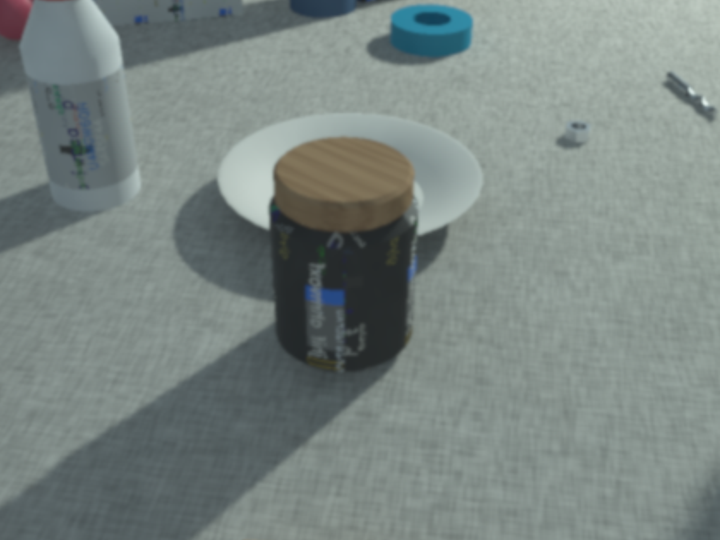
* **the ball at pixel x=9, y=11 range from camera:** 76 cm
* **pixel x=129, y=187 range from camera:** 58 cm
* **nearer item, the bottle at pixel x=78, y=91 vs the jar at pixel x=343, y=252:** the jar
* **depth at pixel x=232, y=180:** 56 cm
* **pixel x=268, y=12 depth beyond pixel x=528, y=210:** 27 cm
* **far object pixel x=470, y=38 vs pixel x=294, y=252:** pixel x=470, y=38
* **depth reading for pixel x=402, y=26:** 77 cm
